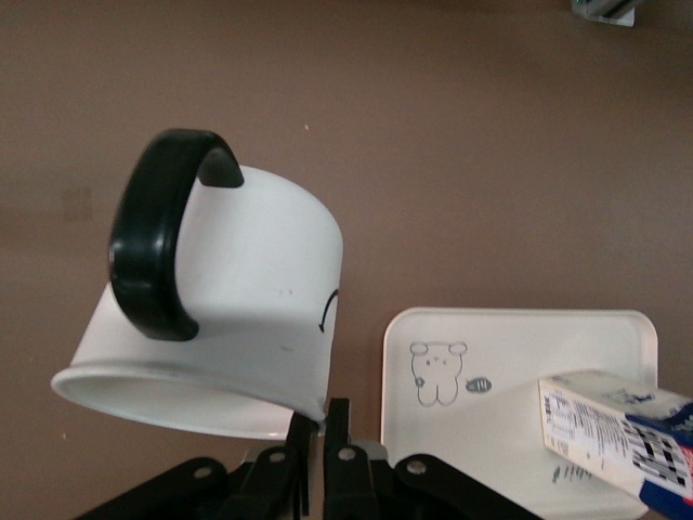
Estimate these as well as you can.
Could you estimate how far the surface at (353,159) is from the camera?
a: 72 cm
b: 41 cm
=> b
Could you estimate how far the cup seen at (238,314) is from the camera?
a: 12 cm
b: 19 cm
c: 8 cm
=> a
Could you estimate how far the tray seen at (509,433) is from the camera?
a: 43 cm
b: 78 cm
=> a
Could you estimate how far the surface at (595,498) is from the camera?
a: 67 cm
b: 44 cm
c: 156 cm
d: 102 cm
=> b
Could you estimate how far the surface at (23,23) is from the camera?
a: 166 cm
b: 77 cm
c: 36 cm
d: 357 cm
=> c
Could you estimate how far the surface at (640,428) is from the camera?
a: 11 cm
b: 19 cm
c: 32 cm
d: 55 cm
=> c
